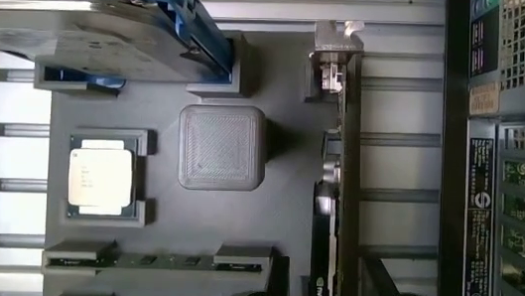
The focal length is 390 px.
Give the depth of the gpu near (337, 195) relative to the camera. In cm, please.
19.6 cm
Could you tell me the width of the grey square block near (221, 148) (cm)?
2.9 cm
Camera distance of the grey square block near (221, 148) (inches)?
5.1 in
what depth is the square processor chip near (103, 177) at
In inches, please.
10.0 in
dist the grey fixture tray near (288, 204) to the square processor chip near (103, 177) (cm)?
12.2 cm
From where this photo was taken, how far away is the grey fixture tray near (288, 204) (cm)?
26.6 cm
